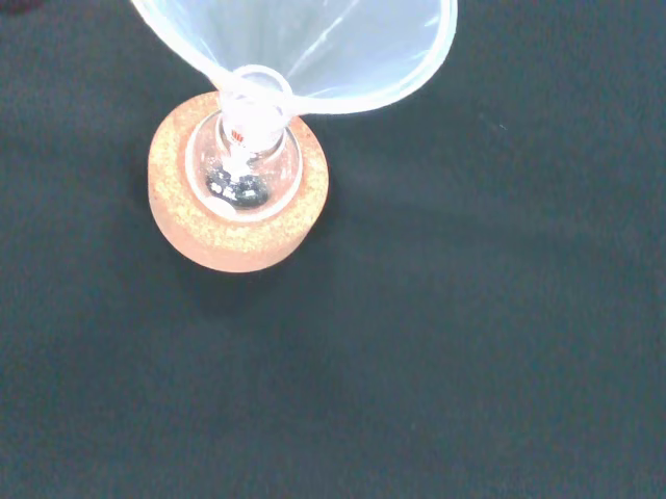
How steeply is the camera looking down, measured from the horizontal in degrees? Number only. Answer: 66
